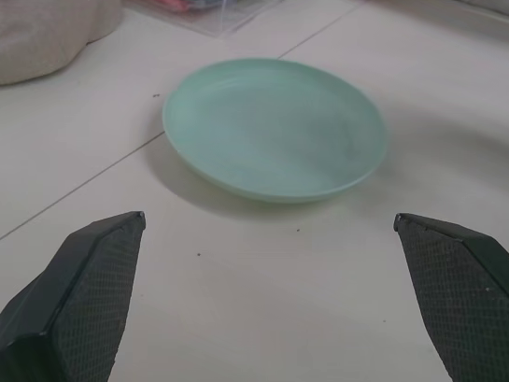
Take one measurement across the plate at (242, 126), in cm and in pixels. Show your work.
Actual size ~ 18.7 cm
Edge pixels: (162, 115), (387, 146)
Apparent size = sqrt((387 - 162)**2 + (146 - 115)**2) = 227 px
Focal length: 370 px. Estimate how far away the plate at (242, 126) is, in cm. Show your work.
Distance from the camera = focal length * actual size / apparent size = 370 * 18.7 / 227 = 30.5 cm
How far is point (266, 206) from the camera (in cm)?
27.4
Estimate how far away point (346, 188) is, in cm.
26.7
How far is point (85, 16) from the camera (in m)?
0.409
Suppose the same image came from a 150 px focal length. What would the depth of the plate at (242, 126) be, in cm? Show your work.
Distance from the camera = focal length * actual size / apparent size = 150 * 18.7 / 227 = 12.4 cm
